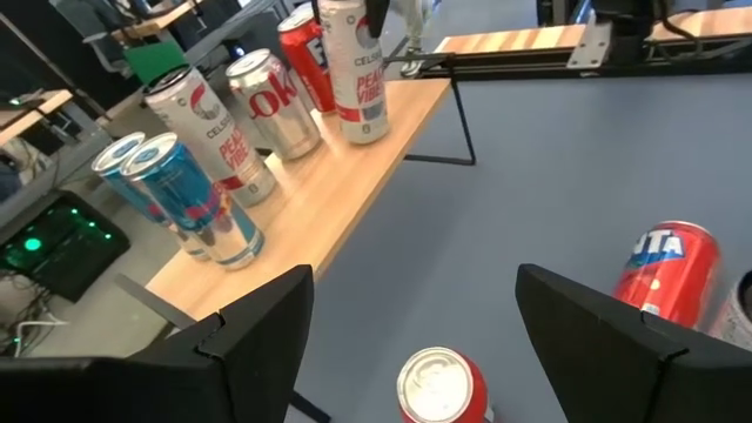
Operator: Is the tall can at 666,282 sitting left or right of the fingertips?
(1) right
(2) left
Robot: 1
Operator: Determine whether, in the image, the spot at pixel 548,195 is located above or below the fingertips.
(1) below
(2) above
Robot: 2
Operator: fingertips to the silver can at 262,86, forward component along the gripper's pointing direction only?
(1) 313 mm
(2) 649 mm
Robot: 1
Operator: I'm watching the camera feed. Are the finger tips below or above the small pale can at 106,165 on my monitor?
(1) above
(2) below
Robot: 2
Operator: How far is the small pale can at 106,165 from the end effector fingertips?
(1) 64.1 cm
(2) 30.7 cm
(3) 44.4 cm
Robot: 2
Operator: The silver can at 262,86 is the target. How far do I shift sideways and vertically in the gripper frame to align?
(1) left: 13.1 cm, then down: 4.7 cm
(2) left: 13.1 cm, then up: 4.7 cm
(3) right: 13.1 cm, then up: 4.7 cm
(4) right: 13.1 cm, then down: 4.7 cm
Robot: 2
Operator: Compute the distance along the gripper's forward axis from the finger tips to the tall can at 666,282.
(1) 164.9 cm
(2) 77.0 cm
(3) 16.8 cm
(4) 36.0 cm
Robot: 3
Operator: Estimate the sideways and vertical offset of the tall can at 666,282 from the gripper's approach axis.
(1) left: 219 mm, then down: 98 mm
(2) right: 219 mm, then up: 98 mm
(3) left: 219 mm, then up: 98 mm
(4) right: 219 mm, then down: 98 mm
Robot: 4
